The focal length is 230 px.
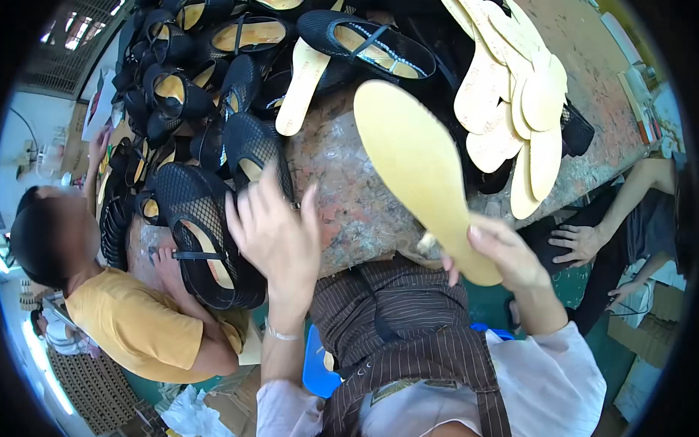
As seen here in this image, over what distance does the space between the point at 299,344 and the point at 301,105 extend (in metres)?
0.367

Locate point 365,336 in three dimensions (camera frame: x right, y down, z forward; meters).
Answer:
(0.032, 0.220, 0.387)

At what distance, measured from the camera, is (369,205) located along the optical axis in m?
0.404

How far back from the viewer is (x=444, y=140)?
0.161 meters

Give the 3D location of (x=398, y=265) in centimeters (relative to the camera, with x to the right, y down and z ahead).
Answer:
(10.3, 9.9, 46.9)

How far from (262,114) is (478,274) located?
16.64 inches

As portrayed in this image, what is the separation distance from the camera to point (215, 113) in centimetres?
36.4

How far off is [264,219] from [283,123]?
220mm

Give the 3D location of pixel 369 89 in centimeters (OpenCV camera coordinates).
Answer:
(1.7, -10.5, 16.6)

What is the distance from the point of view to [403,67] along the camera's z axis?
11.94 inches

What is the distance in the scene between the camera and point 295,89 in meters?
0.341

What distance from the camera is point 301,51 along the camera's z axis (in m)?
0.326

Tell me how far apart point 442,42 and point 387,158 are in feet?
0.798

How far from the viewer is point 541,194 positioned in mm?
220

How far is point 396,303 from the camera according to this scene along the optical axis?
0.412 metres

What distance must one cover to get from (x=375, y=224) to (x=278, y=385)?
313 mm

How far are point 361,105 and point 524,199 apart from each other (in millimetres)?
228

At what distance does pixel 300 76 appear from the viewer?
1.098 feet
